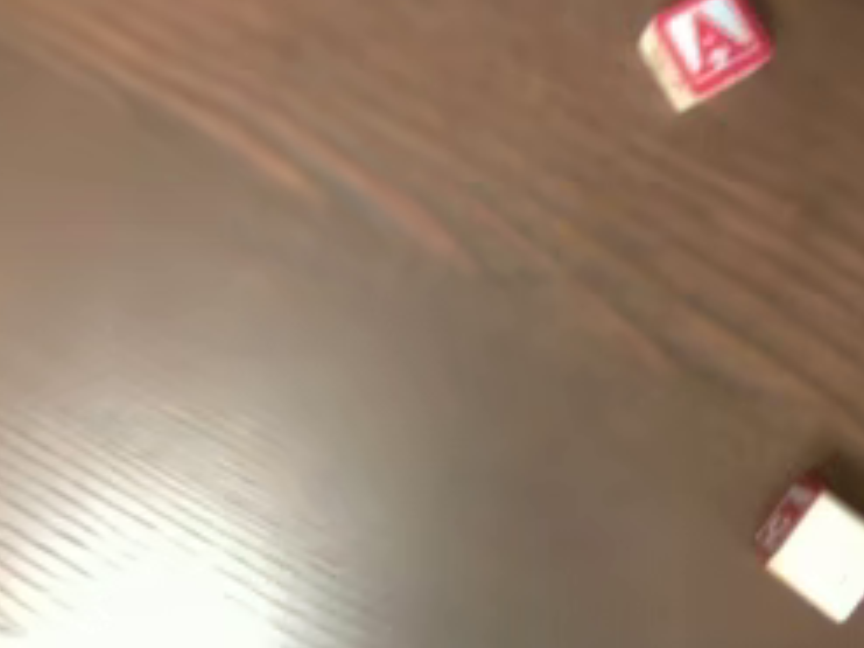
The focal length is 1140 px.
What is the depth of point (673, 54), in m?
0.368
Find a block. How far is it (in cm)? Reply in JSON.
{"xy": [708, 43], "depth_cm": 36.8}
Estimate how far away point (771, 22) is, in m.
0.400
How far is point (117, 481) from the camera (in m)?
0.397
